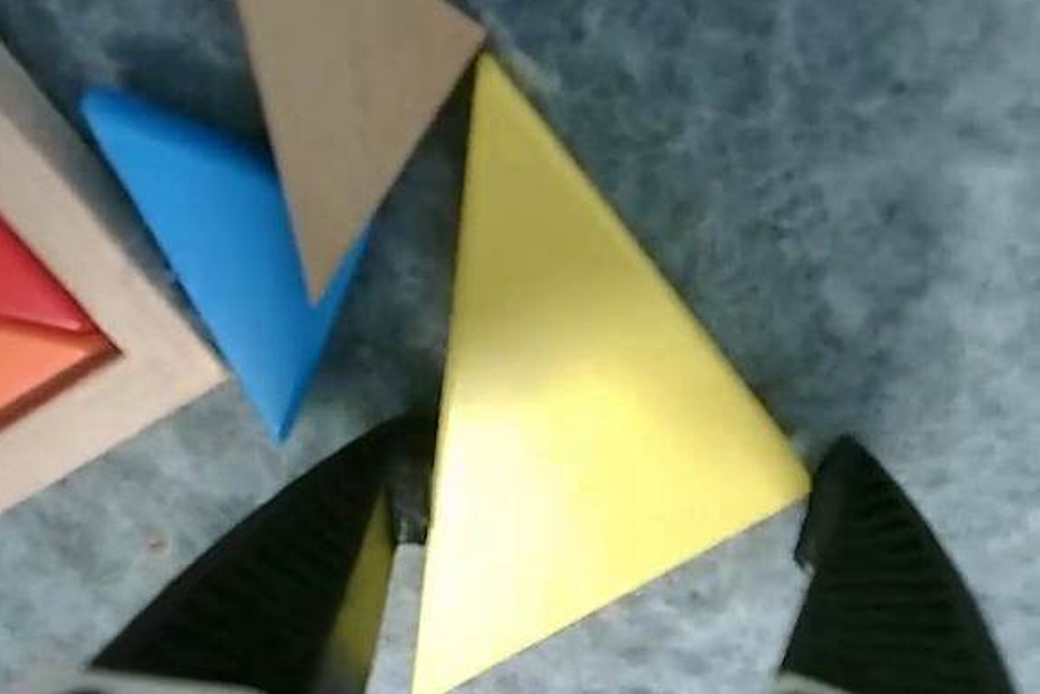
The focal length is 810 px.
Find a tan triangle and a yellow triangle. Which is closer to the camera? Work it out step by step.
Tan triangle: pixel (337, 58), depth ≈ 8.4 cm
Yellow triangle: pixel (572, 435), depth ≈ 10.5 cm
Comparison: 8.4 < 10.5
Answer: tan triangle
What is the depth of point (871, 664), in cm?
8.0
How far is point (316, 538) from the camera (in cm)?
9.4
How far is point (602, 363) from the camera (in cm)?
10.1
